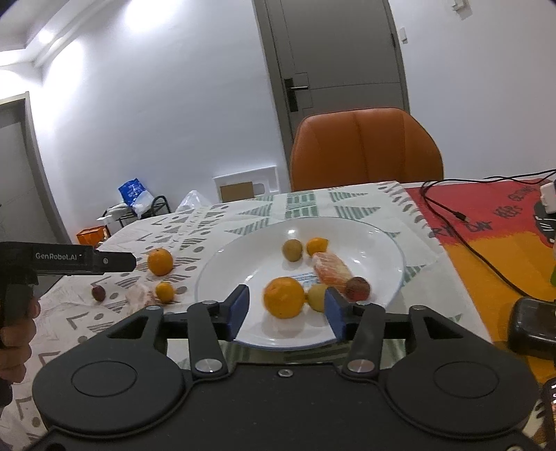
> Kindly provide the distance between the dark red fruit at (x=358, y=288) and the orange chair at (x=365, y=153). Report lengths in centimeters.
64.8 cm
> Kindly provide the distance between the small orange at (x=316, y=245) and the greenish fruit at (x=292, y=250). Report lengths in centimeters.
3.0 cm
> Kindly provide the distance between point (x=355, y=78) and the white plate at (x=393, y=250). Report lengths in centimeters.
158.8 cm
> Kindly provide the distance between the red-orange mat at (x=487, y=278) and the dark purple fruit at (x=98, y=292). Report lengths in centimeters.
51.5 cm
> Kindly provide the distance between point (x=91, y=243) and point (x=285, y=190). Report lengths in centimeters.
195.5 cm
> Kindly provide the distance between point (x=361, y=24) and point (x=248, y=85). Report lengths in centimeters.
87.7 cm
